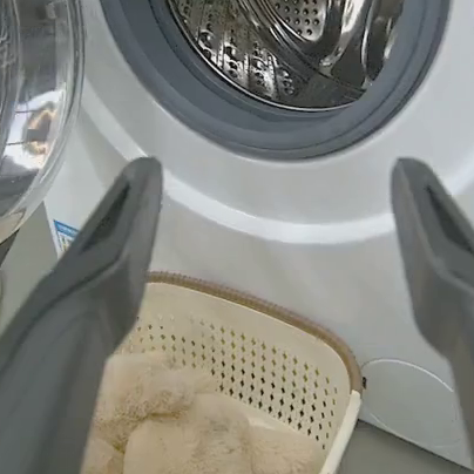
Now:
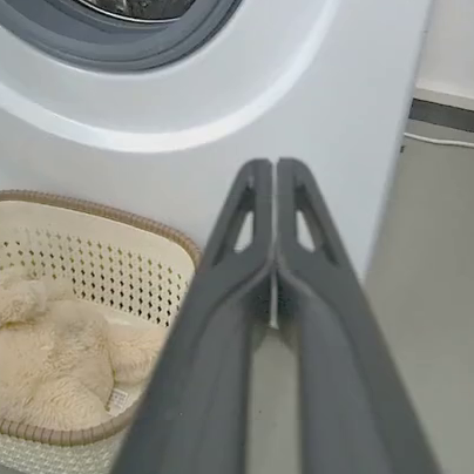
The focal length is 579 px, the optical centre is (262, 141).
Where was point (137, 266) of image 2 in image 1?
[281, 364]
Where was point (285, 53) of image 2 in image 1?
[463, 147]
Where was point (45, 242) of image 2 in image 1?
[188, 328]
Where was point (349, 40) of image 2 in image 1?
out of view
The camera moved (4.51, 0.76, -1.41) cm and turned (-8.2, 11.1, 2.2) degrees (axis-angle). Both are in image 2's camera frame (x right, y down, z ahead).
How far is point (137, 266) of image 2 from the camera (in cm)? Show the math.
Same point in image 1: (281, 364)
Lens distortion: small
Without the rotation = (281, 364) rotated by (8.2, -11.1, -2.2) degrees = (176, 276)
Parallax in x = 176 - 137 = 39 px
Pixels from centre = 176 - 262 = -86 px
Depth = (focal length · move right - pixels from centre · move ahead) / parallax = (579 · 4.51 - (-86) · (-1.41)) / 39 = (2611.29 - 121.26) / 39 = 2490.03 / 39 = 63.8 cm
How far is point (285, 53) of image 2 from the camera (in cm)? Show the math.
Same point in image 1: (463, 147)
Lens distortion: small
Without the rotation = (463, 147) rotated by (8.2, -11.1, -2.2) degrees = (343, 60)
Parallax in x = 343 - 285 = 58 px
Pixels from centre = 343 - 262 = 81 px
Depth = (focal length · move right - pixels from centre · move ahead) / parallax = (579 · 4.51 - 81 · (-1.41)) / 58 = (2611.29 - (-114.21)) / 58 = 2725.5 / 58 = 47.0 cm
